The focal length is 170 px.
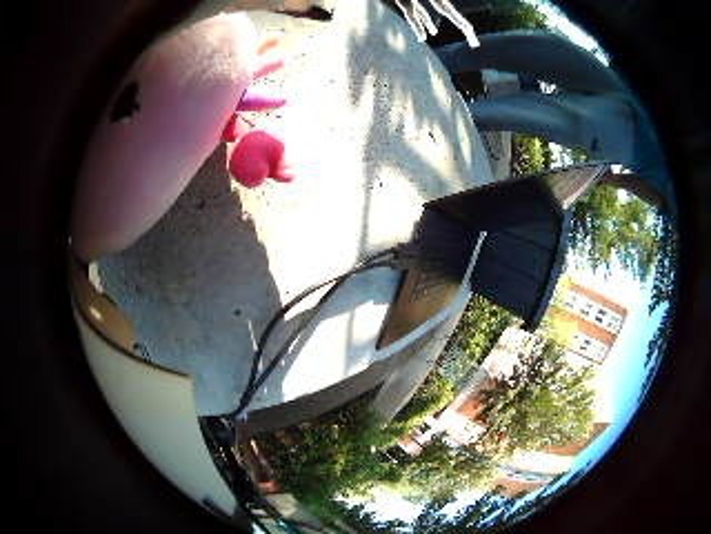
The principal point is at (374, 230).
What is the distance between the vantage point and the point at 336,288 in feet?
0.515

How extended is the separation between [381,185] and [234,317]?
7.07 inches

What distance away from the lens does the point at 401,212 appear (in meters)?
0.198

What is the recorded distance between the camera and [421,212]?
0.228 meters

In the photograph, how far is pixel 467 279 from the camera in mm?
607

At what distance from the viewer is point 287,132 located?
9.4 cm

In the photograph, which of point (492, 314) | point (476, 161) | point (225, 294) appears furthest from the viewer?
point (492, 314)

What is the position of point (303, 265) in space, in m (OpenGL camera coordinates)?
(-0.057, -0.017, -0.135)

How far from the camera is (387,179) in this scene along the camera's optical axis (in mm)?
168

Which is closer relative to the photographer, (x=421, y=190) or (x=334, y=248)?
(x=334, y=248)

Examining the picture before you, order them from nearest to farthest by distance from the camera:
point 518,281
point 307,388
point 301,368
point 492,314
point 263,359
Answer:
point 263,359
point 301,368
point 307,388
point 518,281
point 492,314

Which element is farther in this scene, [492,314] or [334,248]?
[492,314]

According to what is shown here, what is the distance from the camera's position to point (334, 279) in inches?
5.75

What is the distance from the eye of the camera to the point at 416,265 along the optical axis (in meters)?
0.237

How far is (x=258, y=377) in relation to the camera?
0.125 meters

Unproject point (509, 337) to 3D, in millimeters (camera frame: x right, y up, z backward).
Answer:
(4002, -2623, -3518)

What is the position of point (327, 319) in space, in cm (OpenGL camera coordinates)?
(-4.9, -8.2, -17.7)

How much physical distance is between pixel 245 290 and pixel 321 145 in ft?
0.405

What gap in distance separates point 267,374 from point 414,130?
31.0 cm

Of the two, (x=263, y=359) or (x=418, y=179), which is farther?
(x=418, y=179)

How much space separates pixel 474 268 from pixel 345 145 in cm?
66.5

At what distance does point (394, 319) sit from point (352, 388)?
5.160ft

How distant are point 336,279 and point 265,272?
2.37 inches
